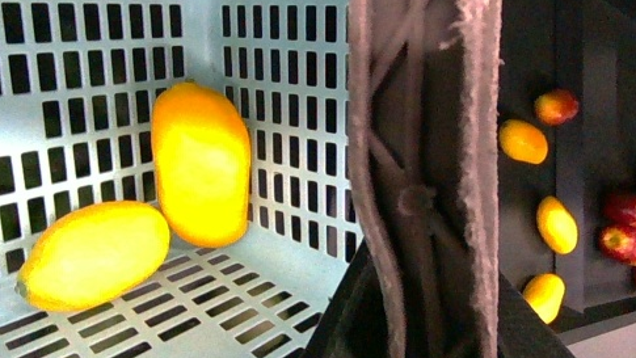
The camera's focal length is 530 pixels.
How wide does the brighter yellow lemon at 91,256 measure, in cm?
5.3 centimetres
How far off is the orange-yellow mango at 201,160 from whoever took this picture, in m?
0.304 metres
